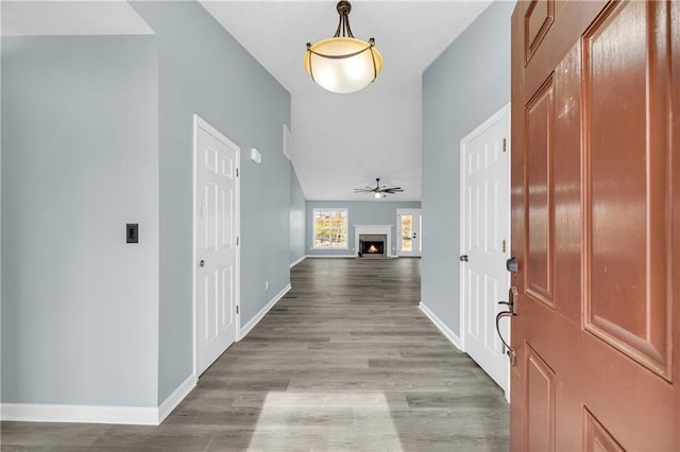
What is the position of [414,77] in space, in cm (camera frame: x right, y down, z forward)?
(100, -197, 409)

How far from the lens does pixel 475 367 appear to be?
251cm

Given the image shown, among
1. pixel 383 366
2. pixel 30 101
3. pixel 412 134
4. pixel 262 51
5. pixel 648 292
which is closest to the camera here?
pixel 648 292

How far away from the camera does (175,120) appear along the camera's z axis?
2025 mm

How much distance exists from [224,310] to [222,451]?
1297mm

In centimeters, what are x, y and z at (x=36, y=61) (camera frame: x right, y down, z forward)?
(-183, -99, 185)

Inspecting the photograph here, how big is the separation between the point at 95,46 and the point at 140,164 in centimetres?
77

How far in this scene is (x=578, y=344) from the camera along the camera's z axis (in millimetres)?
646

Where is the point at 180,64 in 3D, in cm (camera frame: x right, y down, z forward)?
(-108, -109, 206)

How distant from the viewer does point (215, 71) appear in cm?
256

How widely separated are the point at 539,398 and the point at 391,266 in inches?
302

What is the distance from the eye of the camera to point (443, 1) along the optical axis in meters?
2.48

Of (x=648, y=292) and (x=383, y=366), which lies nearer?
(x=648, y=292)

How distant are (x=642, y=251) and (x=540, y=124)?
509 millimetres

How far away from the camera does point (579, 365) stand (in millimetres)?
641

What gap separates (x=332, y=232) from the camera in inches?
448

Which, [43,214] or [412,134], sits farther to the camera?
[412,134]

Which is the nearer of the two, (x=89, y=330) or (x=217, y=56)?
(x=89, y=330)

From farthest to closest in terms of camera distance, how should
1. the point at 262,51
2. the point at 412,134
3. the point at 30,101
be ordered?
1. the point at 412,134
2. the point at 262,51
3. the point at 30,101

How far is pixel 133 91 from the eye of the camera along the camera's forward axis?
1.83 m

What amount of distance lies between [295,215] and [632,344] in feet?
30.4

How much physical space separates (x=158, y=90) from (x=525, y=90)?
6.34 feet

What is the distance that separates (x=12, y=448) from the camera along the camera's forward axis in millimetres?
1669
